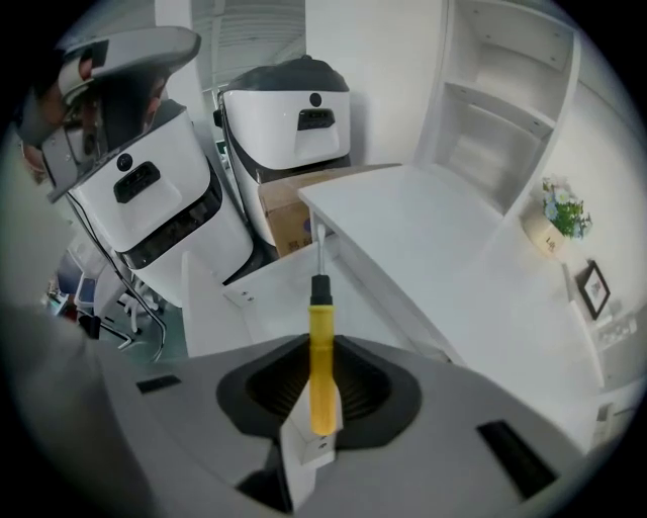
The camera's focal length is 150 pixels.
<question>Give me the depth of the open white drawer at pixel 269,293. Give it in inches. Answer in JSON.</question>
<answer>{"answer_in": 13.7}</answer>
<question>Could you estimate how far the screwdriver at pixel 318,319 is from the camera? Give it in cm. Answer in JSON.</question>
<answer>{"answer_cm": 10.5}</answer>
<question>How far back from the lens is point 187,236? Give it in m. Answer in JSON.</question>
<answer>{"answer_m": 0.471}</answer>
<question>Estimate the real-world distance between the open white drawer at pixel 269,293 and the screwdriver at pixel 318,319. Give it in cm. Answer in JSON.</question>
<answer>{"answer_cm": 27.8}</answer>
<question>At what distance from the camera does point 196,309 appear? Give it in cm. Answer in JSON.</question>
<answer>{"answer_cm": 15.5}</answer>
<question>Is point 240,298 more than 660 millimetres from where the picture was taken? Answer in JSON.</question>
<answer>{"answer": false}</answer>
